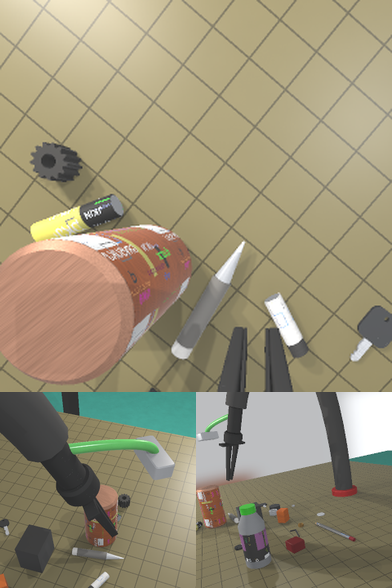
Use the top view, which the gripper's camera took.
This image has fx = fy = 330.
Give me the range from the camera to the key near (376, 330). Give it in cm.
22.4 cm
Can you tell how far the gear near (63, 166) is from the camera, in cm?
26.5 cm
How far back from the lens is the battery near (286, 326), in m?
0.230 m
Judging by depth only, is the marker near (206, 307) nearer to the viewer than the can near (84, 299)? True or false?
false
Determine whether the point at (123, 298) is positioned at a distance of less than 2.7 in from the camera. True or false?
false
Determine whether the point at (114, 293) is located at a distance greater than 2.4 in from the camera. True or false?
true
